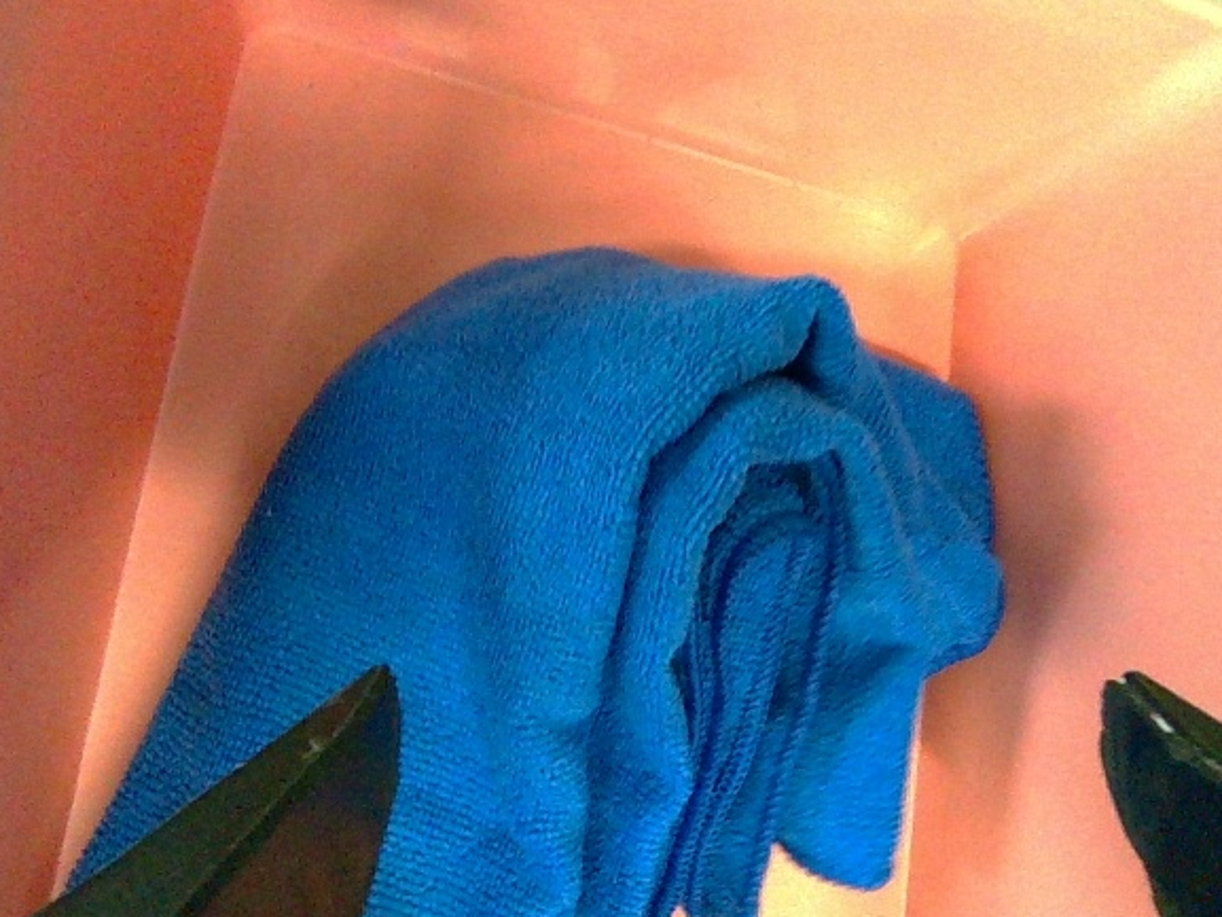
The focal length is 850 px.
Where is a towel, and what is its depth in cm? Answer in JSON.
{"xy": [625, 621], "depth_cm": 16.9}
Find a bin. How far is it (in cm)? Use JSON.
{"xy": [1091, 496], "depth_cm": 20.5}
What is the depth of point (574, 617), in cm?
16.5
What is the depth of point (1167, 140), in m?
0.197
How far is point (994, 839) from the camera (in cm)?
21.9
